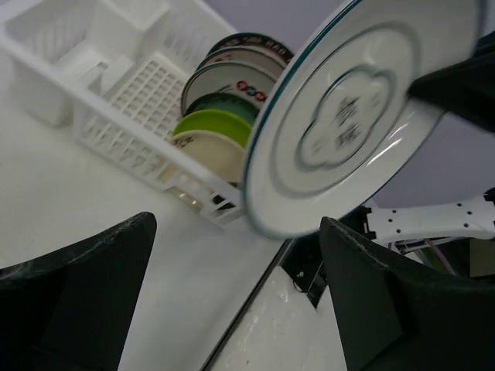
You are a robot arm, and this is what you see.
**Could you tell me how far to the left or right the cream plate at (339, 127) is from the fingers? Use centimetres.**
7.0 centimetres to the right to line up with the cream plate at (339, 127).

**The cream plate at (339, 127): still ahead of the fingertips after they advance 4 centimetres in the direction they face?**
Yes

